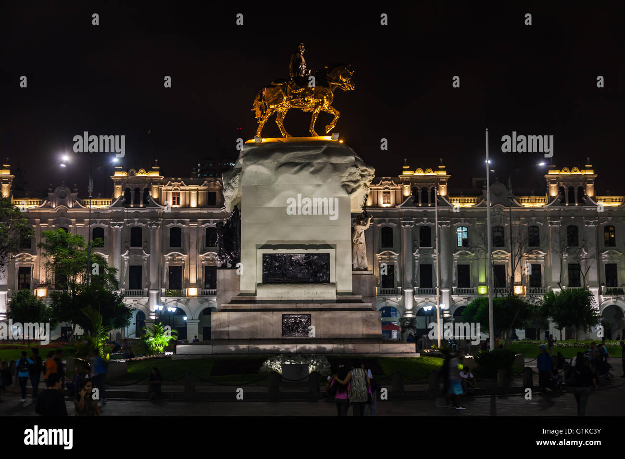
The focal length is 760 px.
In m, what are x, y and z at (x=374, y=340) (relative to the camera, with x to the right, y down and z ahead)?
(2.25, 4.05, 27.67)

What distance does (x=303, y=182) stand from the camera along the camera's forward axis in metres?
29.5

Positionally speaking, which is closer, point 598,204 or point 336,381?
point 336,381

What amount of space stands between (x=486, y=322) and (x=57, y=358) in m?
41.3

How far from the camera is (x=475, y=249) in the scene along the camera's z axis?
7044 cm

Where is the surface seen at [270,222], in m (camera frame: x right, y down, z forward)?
(-1.61, -0.27, 29.41)

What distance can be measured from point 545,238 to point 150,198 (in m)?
36.6

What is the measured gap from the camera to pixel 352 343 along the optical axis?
26984 millimetres

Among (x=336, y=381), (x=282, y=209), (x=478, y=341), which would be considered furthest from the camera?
(x=478, y=341)

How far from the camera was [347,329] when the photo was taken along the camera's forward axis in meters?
28.0

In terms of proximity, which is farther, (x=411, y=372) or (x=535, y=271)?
(x=535, y=271)

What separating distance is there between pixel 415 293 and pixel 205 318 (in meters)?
19.2

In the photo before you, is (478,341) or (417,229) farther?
(417,229)

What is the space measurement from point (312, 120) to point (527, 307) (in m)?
29.0

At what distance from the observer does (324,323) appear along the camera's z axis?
28000 millimetres

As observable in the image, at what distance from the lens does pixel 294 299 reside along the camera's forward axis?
94.8 feet

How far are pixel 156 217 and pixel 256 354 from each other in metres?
45.4

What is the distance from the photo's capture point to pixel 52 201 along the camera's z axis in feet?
229

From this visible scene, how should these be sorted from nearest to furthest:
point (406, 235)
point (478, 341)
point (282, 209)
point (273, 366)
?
point (273, 366) < point (282, 209) < point (478, 341) < point (406, 235)

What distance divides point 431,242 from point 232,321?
45.0 meters

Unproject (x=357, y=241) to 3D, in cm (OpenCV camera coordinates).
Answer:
(186, 49, 3142)

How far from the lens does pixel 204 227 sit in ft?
232

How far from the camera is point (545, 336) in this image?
2736 inches
